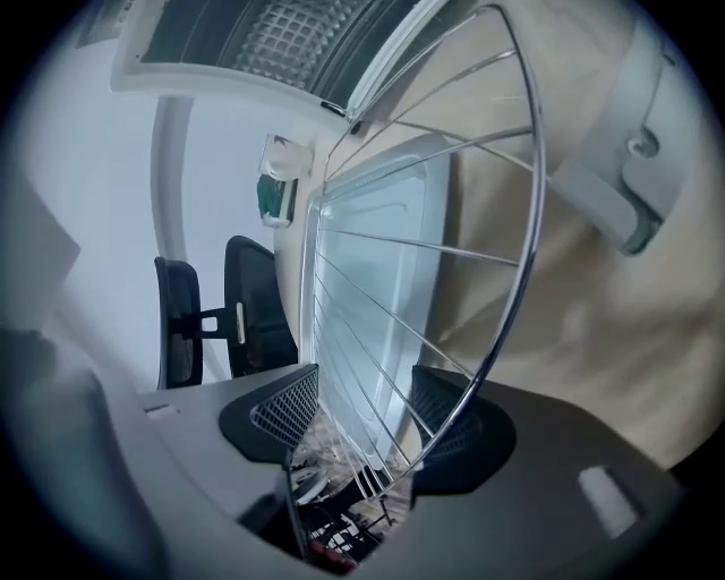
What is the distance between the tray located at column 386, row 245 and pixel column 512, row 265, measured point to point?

9.5 cm

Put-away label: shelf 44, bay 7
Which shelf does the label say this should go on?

It should go on shelf 44.

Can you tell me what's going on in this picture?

A fisheye view from a gripper shows a shiny wire rack between its two dark fingers, with a pale tray on a beige surface and a black chair off to the left.

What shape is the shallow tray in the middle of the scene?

It is rectangular with rounded corners.

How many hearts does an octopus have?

An octopus has three hearts.

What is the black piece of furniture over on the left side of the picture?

It is an office chair.

